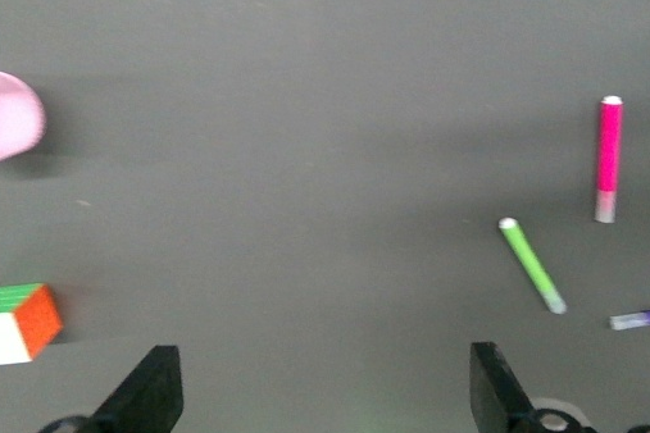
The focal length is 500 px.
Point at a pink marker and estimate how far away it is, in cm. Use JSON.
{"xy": [609, 105], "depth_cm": 48.5}
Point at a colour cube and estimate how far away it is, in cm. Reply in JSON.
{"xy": [9, 323], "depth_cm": 49.8}
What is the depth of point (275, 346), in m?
0.582
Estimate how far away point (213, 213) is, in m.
0.523
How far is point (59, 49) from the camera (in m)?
0.465
